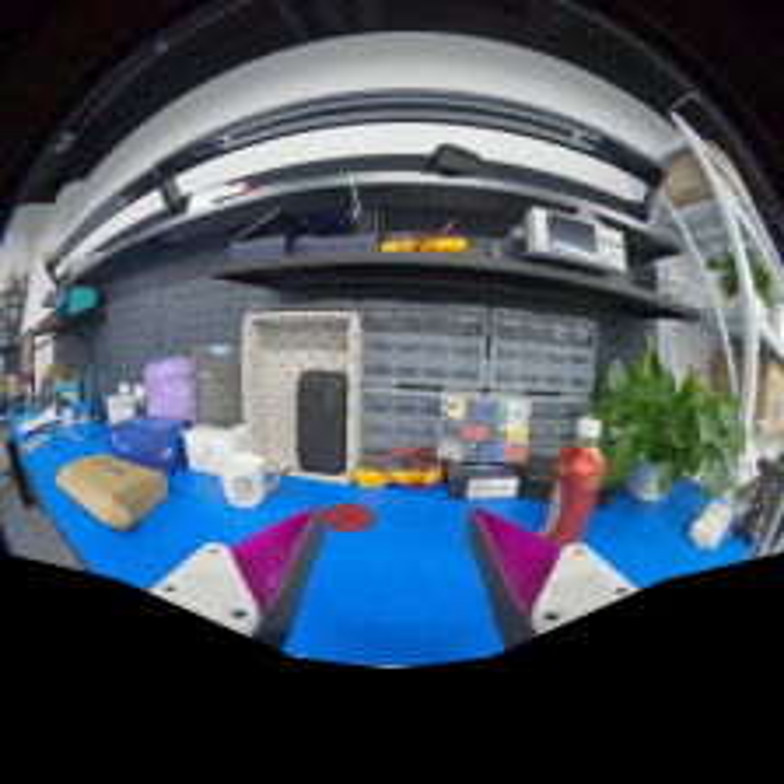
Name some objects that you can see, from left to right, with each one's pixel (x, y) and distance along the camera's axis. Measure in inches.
blue box: [148, 439], 19.1 in
purple bag: [169, 379], 25.6 in
white mug: [243, 481], 18.1 in
blue box: [274, 246], 22.4 in
beige pegboard bin: [278, 348], 26.5 in
black power bank: [320, 393], 23.7 in
blue box: [337, 243], 23.7 in
red round coaster: [344, 516], 19.6 in
red bottle: [579, 474], 11.6 in

